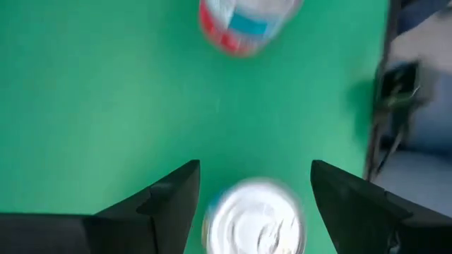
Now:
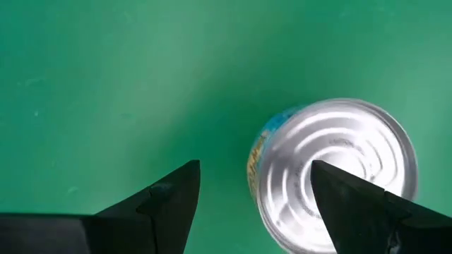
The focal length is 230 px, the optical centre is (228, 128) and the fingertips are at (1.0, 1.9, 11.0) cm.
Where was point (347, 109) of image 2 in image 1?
[264, 187]
